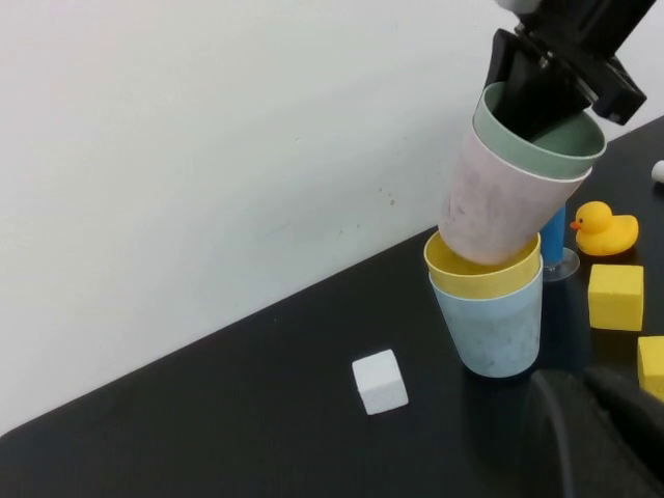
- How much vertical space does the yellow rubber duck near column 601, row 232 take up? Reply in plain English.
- As it sits, the yellow rubber duck near column 601, row 232 is 4.7 cm tall.
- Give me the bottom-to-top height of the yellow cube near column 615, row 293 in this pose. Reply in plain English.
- The yellow cube near column 615, row 293 rises 4.3 cm from the tabletop.
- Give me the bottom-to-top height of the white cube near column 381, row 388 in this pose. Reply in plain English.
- The white cube near column 381, row 388 stands 2.6 cm high.
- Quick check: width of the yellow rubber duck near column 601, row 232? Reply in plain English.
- For the yellow rubber duck near column 601, row 232, the width is 5.3 cm.
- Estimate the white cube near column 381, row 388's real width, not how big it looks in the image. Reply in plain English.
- The true width of the white cube near column 381, row 388 is 3.4 cm.
